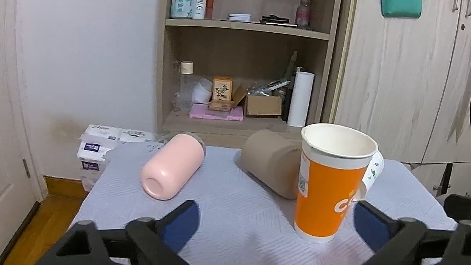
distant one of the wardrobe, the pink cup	The wardrobe
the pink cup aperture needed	6.0 cm
